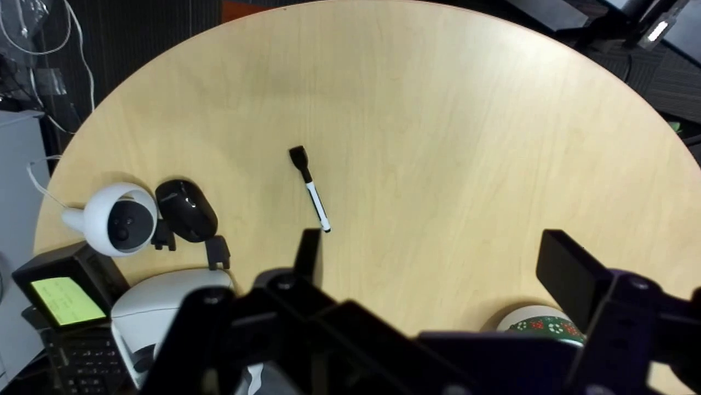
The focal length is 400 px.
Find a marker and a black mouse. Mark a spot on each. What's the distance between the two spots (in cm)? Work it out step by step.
Marker: pixel (298, 154), depth ≈ 50.1 cm
Black mouse: pixel (186, 210), depth ≈ 51.6 cm
Difference across the image ≈ 16.2 cm
Depth difference = 51.6 − 50.1 = 1.5 cm
Total distance = √(difference across the image² + depth difference²) = √(16.2² + 1.5²) = 16.3 cm
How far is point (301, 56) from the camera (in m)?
0.460
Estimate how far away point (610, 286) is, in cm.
11.7
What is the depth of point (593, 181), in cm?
49.5
